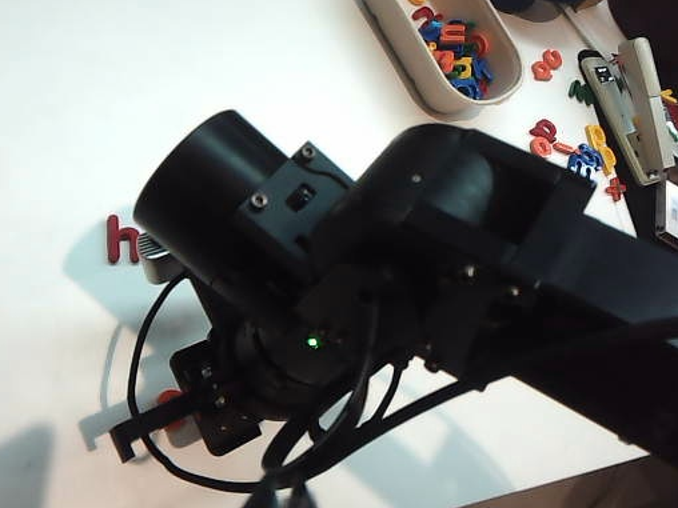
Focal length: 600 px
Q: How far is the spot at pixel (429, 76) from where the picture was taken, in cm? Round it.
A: 54 cm
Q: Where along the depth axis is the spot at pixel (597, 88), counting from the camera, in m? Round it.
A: 0.69 m
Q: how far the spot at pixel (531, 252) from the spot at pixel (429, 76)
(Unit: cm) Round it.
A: 42 cm
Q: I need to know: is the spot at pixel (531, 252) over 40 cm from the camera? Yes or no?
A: no
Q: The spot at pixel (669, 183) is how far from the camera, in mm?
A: 682 mm
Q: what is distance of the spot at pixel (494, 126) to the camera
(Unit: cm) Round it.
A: 61 cm
